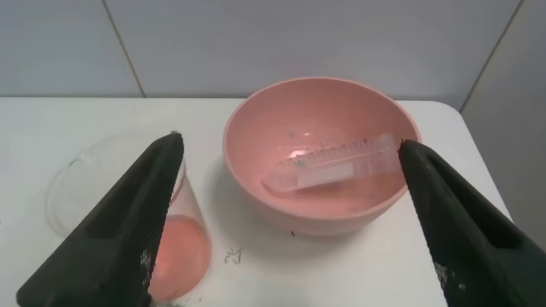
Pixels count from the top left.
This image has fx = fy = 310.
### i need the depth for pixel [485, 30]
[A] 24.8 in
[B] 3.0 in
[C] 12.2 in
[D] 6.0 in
C

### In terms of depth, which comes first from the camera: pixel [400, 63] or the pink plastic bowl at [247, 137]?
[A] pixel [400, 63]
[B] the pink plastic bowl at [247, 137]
B

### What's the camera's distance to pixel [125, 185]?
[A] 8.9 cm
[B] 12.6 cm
A

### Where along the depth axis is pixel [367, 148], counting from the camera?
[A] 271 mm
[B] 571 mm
A

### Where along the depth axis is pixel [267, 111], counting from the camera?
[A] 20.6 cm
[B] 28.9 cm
B

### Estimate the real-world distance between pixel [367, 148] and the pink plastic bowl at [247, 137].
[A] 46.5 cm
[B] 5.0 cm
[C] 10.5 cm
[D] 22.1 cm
C

